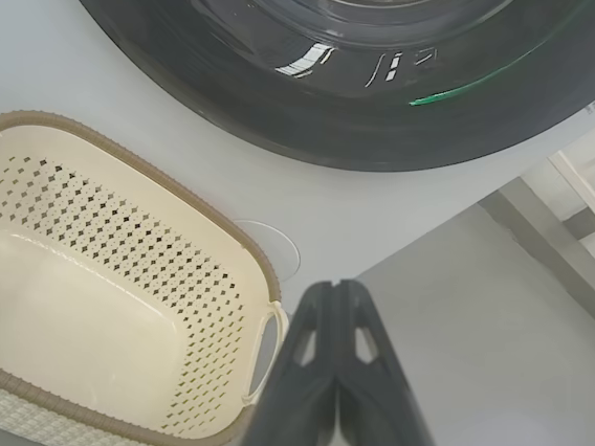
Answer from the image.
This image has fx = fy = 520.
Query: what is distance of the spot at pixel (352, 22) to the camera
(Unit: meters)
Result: The depth is 0.417 m.
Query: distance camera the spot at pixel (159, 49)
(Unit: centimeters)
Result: I'd say 40.5 cm.
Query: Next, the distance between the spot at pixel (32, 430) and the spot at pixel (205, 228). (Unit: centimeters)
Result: It's about 22.0 cm.
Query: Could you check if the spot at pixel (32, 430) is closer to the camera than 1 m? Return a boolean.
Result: true
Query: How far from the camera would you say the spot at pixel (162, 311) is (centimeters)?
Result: Its depth is about 58.1 cm.
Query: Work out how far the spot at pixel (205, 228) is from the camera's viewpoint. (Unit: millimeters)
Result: It's roughly 525 mm from the lens.
